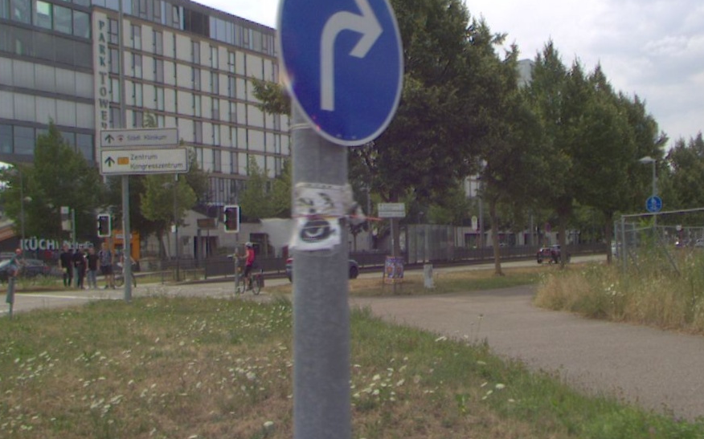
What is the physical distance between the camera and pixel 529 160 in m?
42.3

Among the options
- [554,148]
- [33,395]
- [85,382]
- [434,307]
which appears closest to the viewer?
[33,395]

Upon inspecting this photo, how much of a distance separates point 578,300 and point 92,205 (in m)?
49.3

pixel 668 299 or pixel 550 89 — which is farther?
pixel 550 89

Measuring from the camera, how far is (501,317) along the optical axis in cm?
1631

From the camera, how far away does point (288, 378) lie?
27.0 ft

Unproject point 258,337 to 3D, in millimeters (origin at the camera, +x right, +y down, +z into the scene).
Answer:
(-1523, 1853, 12802)

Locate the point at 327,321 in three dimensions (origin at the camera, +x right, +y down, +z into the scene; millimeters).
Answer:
(-434, 1771, 14212)

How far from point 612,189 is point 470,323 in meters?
34.3

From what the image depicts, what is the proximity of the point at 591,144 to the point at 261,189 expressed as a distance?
85.9ft

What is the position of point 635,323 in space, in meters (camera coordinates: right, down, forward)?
(4.97, 1.76, 13.70)

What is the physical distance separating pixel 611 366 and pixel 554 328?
4.17 m

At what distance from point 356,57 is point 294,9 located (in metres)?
0.34

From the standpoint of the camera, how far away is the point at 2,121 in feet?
233

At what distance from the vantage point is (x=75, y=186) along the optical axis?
5861 centimetres

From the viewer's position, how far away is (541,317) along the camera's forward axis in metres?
15.7

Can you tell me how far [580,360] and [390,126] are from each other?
7.93m

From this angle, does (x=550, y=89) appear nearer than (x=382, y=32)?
No

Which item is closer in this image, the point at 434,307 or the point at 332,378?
the point at 332,378

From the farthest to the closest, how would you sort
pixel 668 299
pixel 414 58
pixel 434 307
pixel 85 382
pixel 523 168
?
1. pixel 523 168
2. pixel 434 307
3. pixel 668 299
4. pixel 85 382
5. pixel 414 58

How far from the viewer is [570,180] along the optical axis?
146ft

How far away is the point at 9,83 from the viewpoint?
71672 millimetres

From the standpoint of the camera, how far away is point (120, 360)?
376 inches
